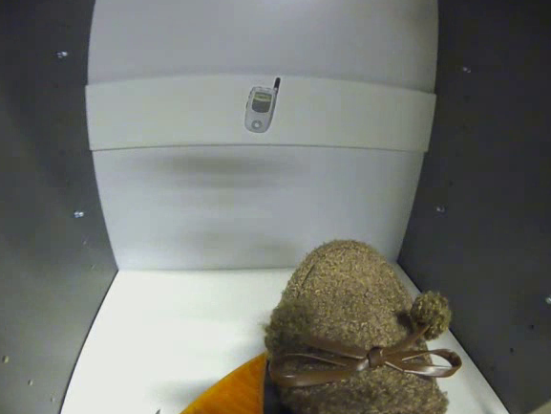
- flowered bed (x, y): Not in frame.
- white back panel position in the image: (261, 202)
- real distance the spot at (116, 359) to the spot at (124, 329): 38 millimeters.
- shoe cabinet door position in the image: Not in frame.
